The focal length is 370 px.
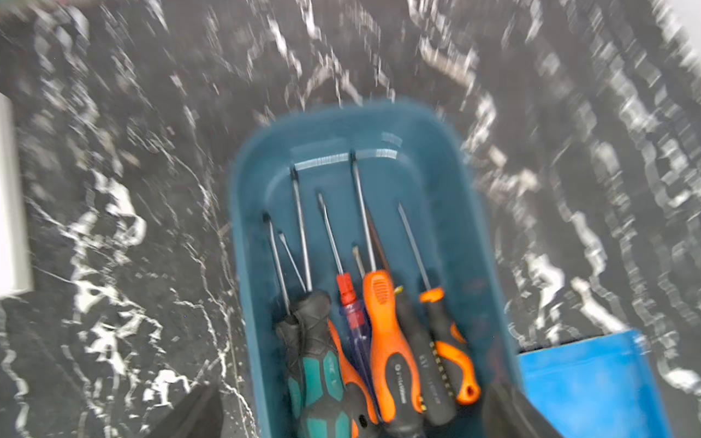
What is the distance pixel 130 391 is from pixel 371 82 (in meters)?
0.300

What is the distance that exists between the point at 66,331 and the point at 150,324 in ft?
0.190

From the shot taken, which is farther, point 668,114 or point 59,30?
point 668,114

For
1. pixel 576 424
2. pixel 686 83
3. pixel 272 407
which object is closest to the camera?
pixel 272 407

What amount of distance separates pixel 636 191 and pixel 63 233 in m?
0.496

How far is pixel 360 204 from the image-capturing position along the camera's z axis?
30.5 cm

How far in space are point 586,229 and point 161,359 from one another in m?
0.369

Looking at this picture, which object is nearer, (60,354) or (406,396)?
(406,396)

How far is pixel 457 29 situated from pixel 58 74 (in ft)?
1.175

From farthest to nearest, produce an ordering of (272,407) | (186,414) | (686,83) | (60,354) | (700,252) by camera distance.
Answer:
(686,83), (700,252), (60,354), (272,407), (186,414)

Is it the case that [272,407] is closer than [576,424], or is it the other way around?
[272,407]

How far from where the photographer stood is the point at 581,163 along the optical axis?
340 millimetres

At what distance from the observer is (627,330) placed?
31.9cm

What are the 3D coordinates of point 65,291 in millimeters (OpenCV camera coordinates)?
(-212, 49, 280)

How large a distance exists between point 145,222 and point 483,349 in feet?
0.897

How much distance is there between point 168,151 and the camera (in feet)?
0.997

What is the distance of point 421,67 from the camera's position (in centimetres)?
33.9

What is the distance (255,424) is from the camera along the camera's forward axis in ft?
0.916

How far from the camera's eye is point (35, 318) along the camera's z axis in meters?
0.275

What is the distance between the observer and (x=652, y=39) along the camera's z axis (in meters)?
0.373

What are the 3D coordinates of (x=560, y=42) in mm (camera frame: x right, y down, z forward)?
(215, -169, 360)

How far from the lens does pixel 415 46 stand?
1.122 ft

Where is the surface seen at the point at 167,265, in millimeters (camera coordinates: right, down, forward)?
(-141, 33, 290)
